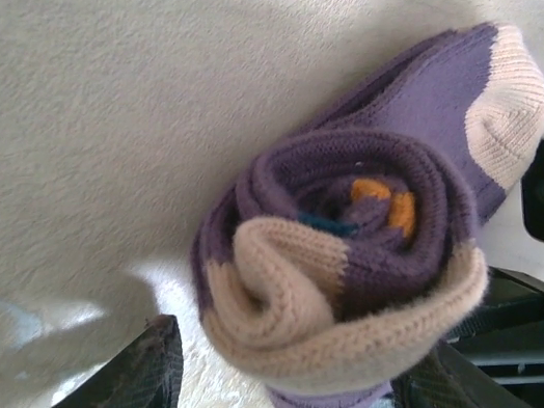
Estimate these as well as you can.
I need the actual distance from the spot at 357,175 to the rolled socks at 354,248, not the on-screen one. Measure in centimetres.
2.3cm
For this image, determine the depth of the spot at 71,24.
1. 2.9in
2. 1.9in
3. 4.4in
1
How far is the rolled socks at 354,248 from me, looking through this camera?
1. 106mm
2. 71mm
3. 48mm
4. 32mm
2
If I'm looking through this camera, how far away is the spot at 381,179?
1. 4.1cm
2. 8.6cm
2
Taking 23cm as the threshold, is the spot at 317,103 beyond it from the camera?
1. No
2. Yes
1
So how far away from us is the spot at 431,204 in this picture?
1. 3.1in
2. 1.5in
1
